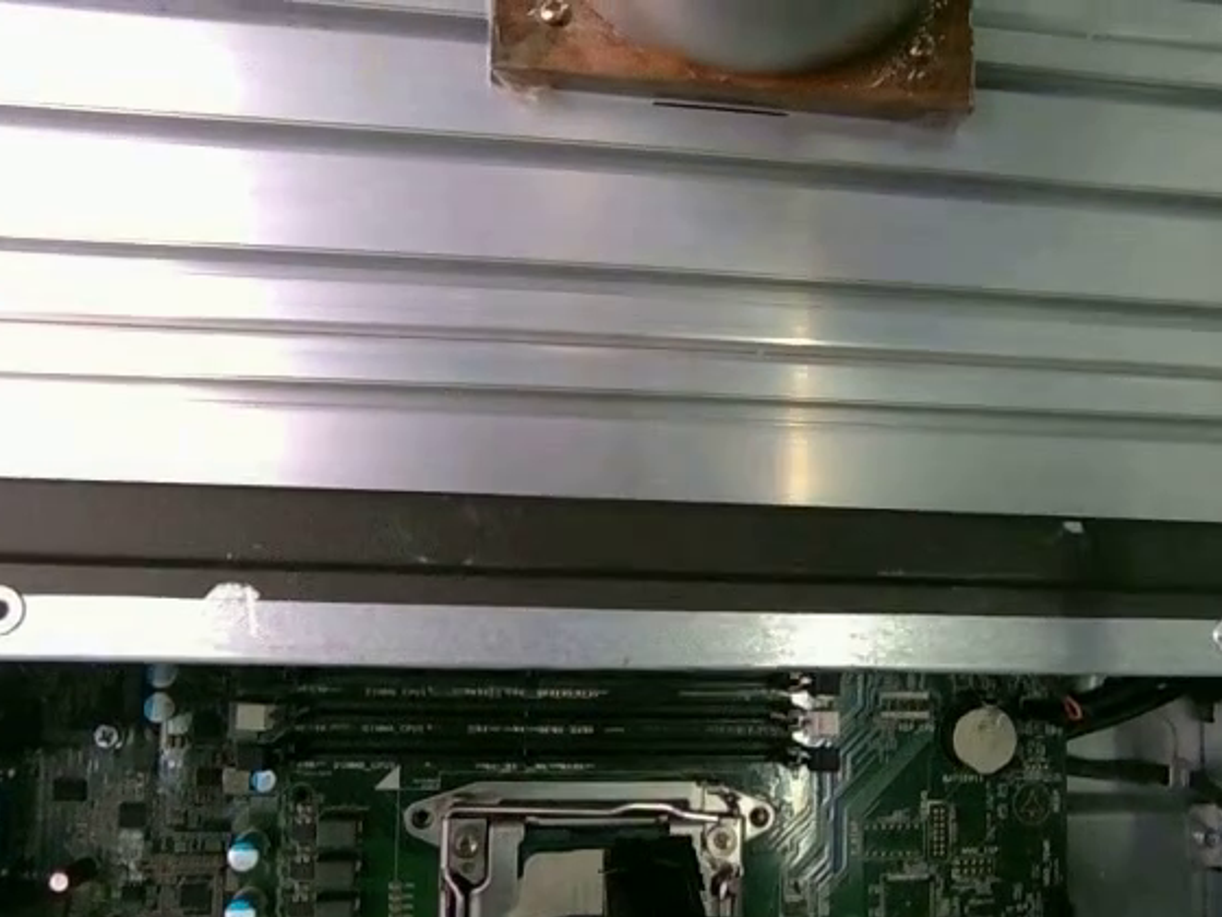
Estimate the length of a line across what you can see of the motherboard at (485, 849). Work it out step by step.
Real size ≈ 29.5 cm
Edge pixels: (11, 859), (1062, 839)
Apparent size = √((1062 − 11)² + (859 − 839)²) = 1051 px
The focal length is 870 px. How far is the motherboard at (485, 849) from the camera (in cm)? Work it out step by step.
Distance = focal length × real size ÷ apparent size = 870 × 29.5 ÷ 1051 = 24.4 cm
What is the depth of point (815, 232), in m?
0.29
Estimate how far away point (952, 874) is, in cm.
25.3
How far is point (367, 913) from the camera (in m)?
0.23
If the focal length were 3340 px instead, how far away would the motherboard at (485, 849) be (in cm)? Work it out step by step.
Distance = focal length × real size ÷ apparent size = 3340 × 29.5 ÷ 1051 = 93.7 cm
